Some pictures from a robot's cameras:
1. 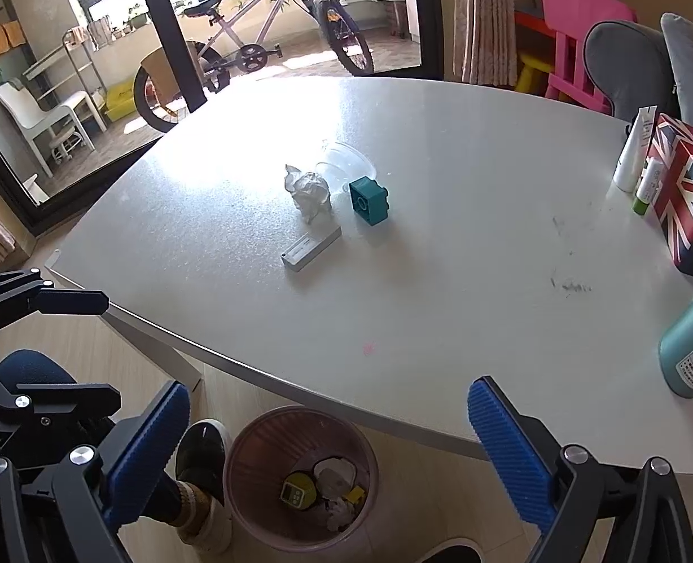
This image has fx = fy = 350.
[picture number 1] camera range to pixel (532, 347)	0.22 meters
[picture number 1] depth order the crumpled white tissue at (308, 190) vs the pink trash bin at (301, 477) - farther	the pink trash bin
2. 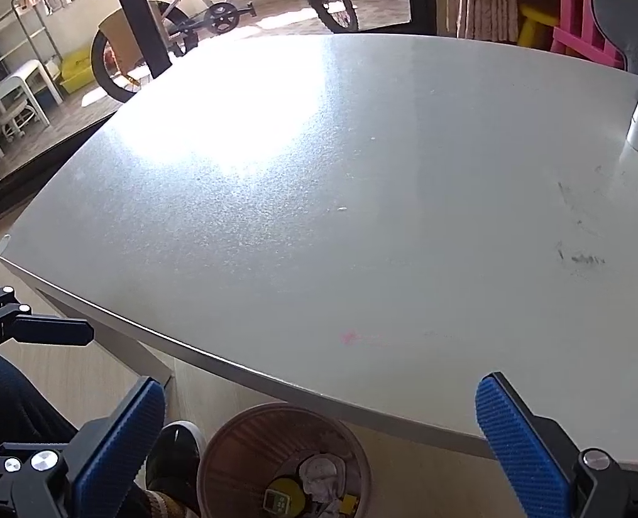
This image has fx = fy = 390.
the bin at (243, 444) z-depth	0.48 meters
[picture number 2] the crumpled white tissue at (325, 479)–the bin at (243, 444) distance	0.16 meters
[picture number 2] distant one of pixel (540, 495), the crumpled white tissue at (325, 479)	the crumpled white tissue at (325, 479)
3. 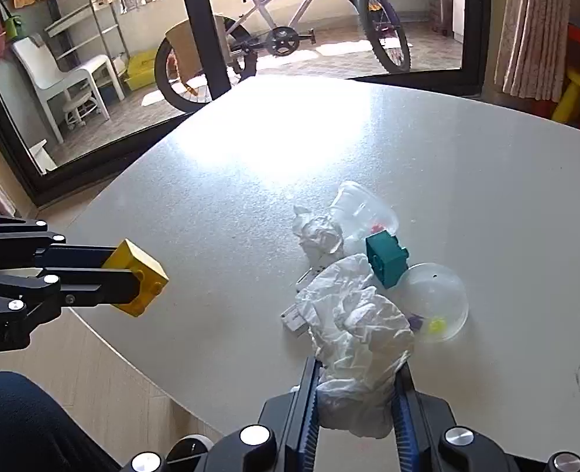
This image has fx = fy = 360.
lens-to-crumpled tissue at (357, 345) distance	0.10 meters
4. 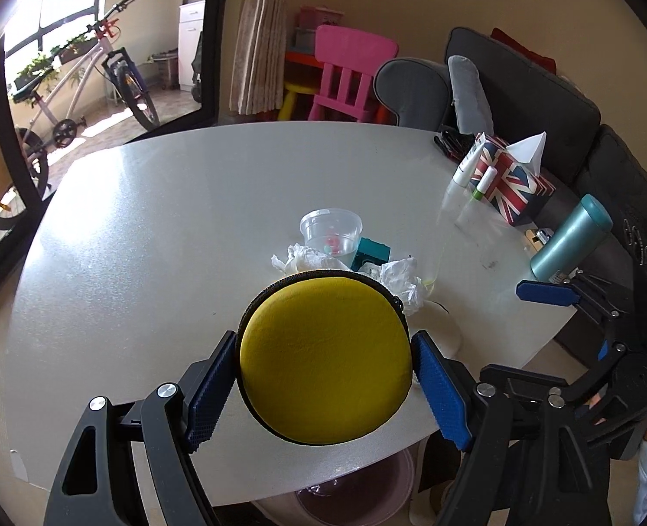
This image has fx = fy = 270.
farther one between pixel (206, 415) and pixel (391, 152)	pixel (391, 152)
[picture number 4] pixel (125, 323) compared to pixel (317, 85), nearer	pixel (125, 323)
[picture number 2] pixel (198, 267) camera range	0.29 meters
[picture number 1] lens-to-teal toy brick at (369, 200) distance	0.29 meters
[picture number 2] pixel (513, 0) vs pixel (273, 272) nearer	pixel (273, 272)
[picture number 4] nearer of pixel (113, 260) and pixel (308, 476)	pixel (308, 476)
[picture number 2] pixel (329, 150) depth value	0.35 meters
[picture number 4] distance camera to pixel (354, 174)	0.38 meters
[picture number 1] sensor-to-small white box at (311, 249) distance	0.29 meters
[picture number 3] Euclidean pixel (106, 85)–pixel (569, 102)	2.95 meters
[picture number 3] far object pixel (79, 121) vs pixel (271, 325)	pixel (79, 121)
